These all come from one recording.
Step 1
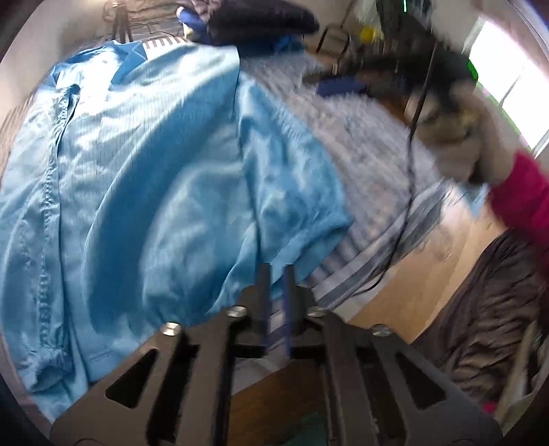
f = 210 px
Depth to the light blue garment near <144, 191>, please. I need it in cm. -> 17.2cm
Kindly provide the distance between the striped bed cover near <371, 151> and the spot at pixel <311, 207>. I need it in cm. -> 18.4cm
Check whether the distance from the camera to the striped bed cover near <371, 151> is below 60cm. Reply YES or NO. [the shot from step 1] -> YES
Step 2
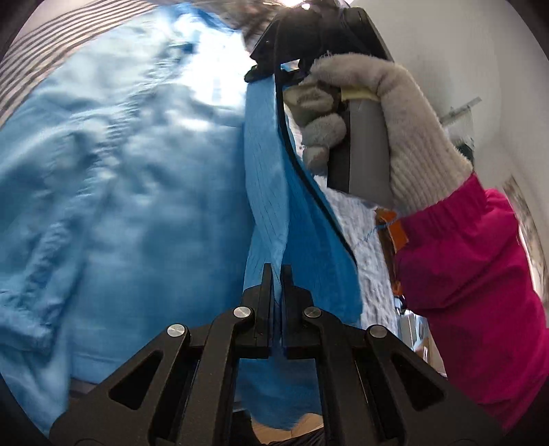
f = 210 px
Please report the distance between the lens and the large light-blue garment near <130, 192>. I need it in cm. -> 15.1cm
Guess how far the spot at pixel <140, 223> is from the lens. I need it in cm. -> 14.9cm
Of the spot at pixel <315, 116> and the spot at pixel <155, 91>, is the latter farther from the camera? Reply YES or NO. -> YES
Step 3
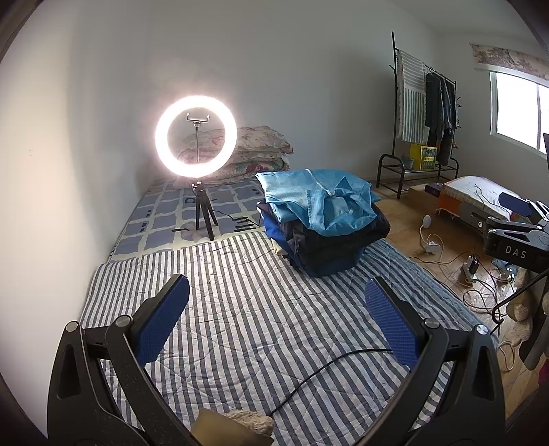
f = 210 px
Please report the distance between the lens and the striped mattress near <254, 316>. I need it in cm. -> 41.4cm
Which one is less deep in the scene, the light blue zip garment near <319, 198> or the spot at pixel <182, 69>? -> the light blue zip garment near <319, 198>
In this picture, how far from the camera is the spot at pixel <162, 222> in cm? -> 82.6cm
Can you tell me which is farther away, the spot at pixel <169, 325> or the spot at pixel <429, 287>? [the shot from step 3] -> the spot at pixel <429, 287>
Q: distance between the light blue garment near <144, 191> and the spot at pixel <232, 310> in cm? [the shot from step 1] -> 15.6cm
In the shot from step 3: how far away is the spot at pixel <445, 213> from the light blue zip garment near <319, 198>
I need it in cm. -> 170.8cm
